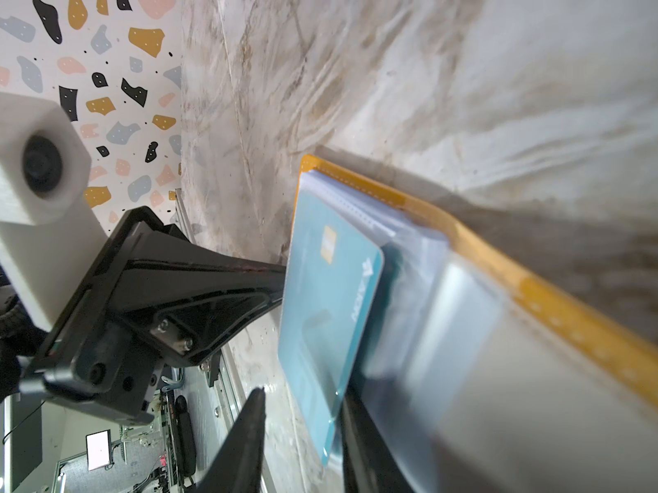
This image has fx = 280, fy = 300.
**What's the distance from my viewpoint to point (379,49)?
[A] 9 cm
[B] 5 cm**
[A]

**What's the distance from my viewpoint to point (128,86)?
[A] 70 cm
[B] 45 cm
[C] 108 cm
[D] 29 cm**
[B]

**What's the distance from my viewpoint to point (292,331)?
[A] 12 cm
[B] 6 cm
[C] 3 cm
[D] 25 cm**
[A]

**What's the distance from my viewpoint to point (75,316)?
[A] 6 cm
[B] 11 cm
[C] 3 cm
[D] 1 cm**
[B]

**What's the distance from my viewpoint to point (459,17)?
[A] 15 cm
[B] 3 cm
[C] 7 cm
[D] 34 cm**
[C]

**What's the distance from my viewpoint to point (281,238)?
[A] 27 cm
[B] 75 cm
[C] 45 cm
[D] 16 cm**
[D]

